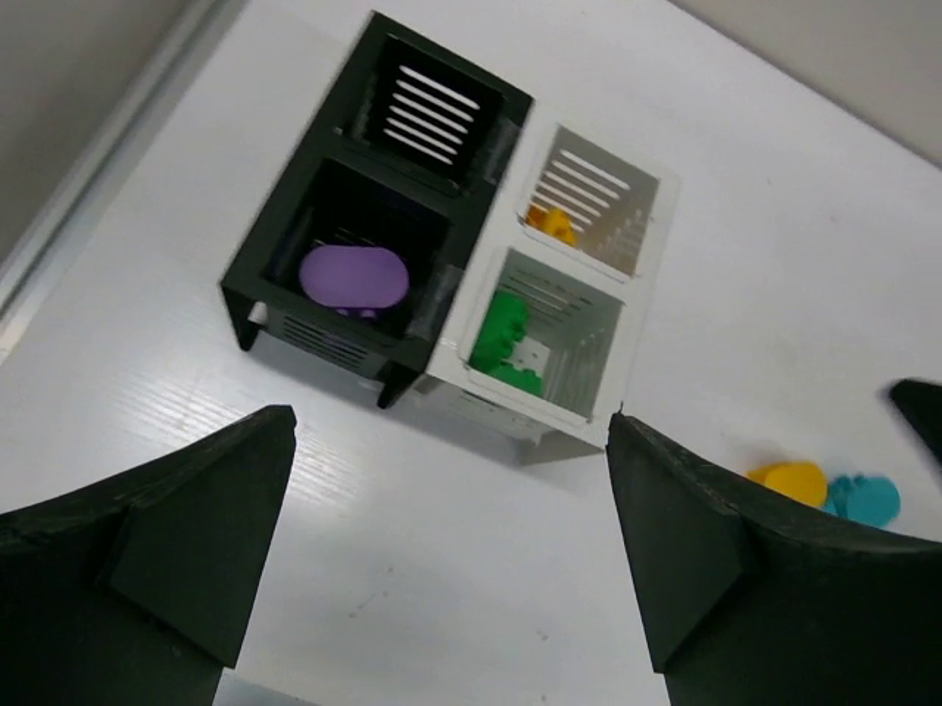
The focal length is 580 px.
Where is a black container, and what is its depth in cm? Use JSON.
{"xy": [271, 241], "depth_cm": 27.9}
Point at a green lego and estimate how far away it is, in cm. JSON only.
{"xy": [508, 337], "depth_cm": 35.8}
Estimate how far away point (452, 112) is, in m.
0.369
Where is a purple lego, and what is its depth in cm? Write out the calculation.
Position in the image: (352, 277)
Edge pixels: (352, 309), (355, 245)
Apparent span = √((355 - 352)² + (309 - 245)²) = 64 px
True span ≈ 3.9 cm
Depth = focal length × true span / apparent span = 580 × 3.9 / 64 = 35.3 cm
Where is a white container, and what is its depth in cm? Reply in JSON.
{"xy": [626, 234], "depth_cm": 37.6}
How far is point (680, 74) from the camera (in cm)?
57.1
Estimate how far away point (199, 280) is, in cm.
39.1
